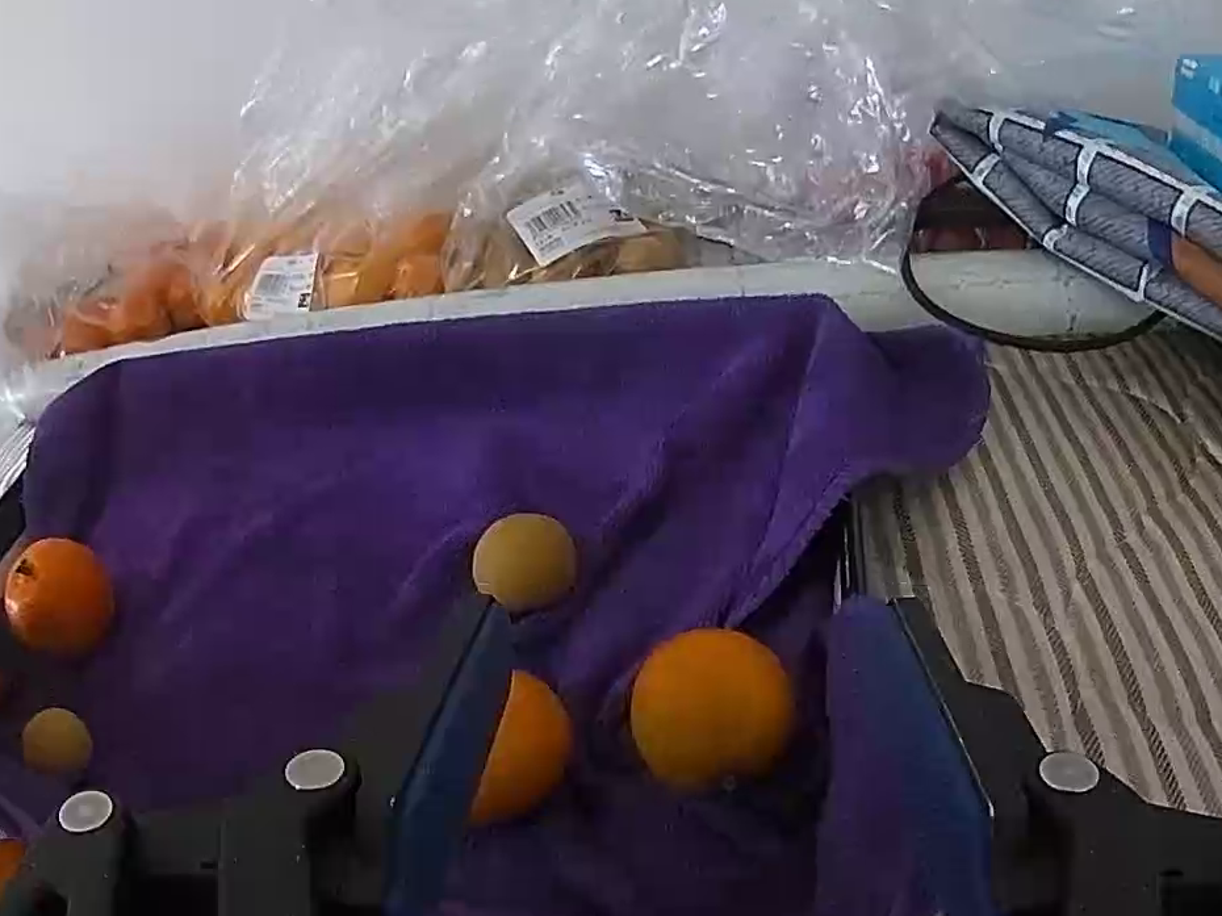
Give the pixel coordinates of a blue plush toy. I can't find the blue plush toy in this picture.
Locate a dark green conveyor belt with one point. I can't spot any dark green conveyor belt.
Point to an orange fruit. (712,710)
